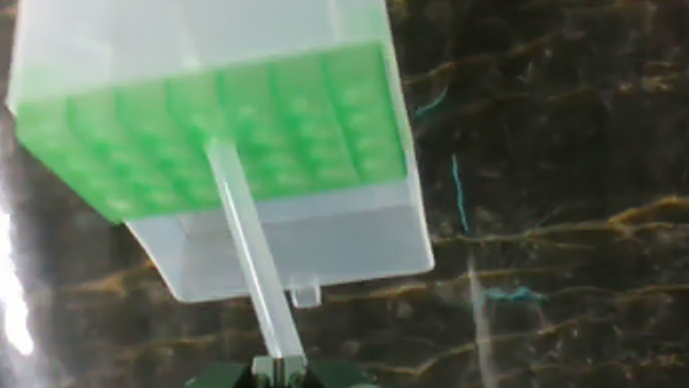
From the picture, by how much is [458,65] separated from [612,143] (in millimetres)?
82

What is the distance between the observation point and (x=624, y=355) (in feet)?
1.562

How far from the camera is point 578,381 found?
483 mm

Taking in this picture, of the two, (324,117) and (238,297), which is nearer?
(324,117)

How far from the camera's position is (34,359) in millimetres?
493

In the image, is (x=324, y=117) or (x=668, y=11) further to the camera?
(x=668, y=11)

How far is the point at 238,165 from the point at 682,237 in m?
0.247

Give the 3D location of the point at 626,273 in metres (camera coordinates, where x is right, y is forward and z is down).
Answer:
(0.138, 0.457, 0.038)

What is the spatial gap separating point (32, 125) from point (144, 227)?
125 millimetres

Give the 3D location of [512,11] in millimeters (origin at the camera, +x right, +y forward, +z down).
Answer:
(76, 408, -83)

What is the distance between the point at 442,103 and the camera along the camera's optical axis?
0.427 metres

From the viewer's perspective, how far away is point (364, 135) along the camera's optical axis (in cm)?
30.7

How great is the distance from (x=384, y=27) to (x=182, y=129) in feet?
0.242

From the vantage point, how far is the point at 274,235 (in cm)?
45.3

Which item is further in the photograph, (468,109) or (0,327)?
(0,327)

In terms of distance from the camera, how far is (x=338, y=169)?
329 millimetres

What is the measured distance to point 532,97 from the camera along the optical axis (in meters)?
0.424

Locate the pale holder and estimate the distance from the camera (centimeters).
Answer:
[208,77], 27.6 centimeters
